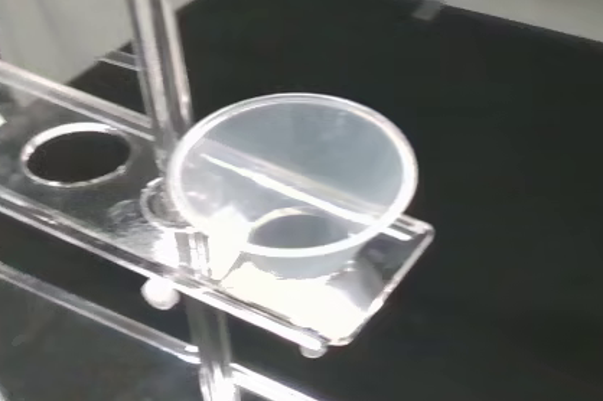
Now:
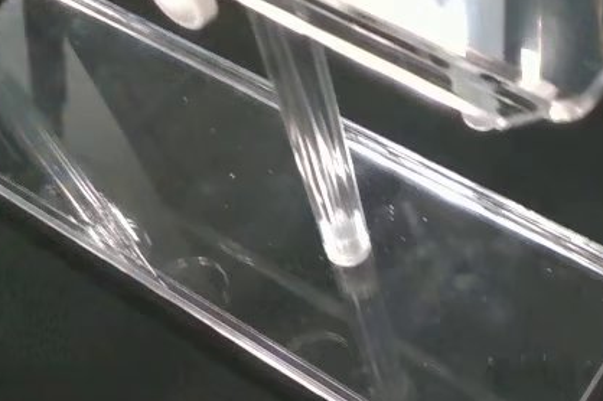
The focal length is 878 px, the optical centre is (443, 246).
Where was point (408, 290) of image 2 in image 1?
out of view
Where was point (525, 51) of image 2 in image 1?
[325, 317]
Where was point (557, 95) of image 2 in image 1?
[337, 335]
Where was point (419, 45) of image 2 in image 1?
[280, 316]
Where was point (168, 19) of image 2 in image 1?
[100, 297]
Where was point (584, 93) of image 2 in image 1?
[348, 334]
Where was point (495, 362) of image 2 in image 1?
out of view
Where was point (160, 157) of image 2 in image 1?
[96, 390]
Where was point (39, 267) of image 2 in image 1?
out of view
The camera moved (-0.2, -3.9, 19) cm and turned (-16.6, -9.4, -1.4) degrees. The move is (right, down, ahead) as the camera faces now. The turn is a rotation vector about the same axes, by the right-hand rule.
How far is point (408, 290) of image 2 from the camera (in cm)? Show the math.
In image 1: out of view, so can't triangulate
Depth ≈ 30.9 cm
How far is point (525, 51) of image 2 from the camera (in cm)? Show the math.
In image 1: (325, 317)
Lens distortion: small
Without the rotation = (325, 317) rotated by (16.6, 9.4, 1.4) degrees = (471, 58)
Disparity in x = 471 − 525 = -54 px
Pixels from centre = 471 − 443 = 28 px
Depth = (focal length × move right − pixels from centre × move ahead) ÷ disparity = (878 × (-0.2) − 28 × 19) ÷ (-54) = (-175.6 − 532) ÷ (-54) = -707.6 ÷ (-54) = 13.1 cm
